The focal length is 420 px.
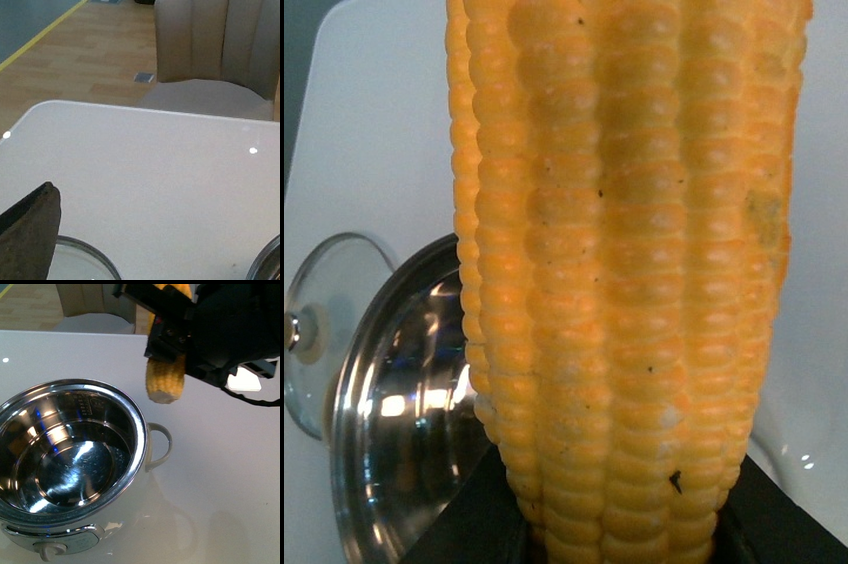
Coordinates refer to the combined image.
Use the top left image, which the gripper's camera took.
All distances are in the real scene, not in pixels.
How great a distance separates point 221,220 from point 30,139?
1.242 feet

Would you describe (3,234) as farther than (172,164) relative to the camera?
No

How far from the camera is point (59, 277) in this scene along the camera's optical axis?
20.07 inches

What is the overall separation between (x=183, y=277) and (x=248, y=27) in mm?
1052

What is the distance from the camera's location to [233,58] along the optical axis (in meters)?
1.434

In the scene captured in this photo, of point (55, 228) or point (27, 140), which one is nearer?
point (55, 228)

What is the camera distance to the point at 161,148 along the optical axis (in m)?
0.720

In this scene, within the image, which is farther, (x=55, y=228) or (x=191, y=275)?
(x=191, y=275)

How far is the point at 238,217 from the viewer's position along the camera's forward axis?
573mm

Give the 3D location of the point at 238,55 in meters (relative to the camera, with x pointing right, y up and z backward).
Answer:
(0.346, 0.298, -1.420)

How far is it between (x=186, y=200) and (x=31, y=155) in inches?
10.99

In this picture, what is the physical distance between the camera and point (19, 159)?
0.718 metres

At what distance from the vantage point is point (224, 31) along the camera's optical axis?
4.587ft

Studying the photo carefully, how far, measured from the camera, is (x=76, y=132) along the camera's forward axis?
0.780 metres

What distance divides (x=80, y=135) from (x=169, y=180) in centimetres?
20.7

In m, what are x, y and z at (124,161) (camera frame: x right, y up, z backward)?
(-0.025, -0.034, -0.696)

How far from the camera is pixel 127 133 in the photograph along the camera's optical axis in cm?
76.7
